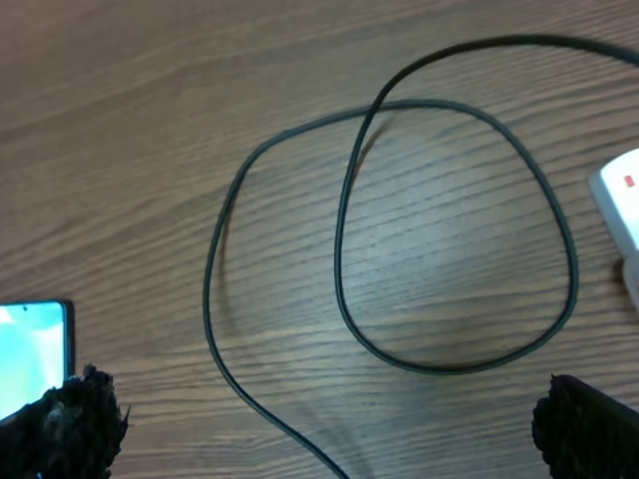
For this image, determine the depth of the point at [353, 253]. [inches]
about 12.4 inches
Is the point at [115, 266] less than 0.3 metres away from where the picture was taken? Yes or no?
no
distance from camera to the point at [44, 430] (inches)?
about 2.8 inches
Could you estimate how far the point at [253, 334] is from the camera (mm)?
about 325 millimetres
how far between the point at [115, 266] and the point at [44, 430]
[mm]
about 310 millimetres
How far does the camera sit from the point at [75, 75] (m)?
about 0.381 metres
